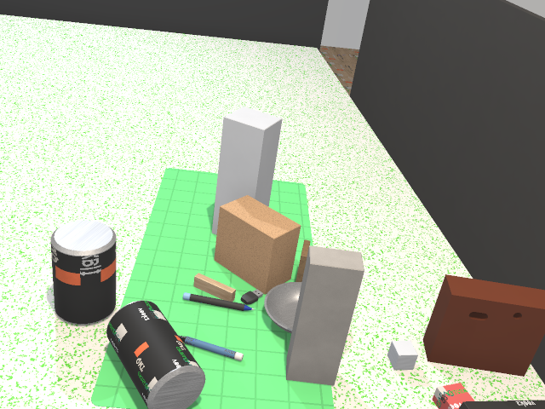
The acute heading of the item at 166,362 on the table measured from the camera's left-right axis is 56 deg.
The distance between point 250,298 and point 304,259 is 9 cm.
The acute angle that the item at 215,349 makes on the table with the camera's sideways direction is 16 deg.
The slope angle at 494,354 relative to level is 90 deg.
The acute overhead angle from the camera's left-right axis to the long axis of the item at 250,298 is 47 deg.
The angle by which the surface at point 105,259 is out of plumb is 0 deg.
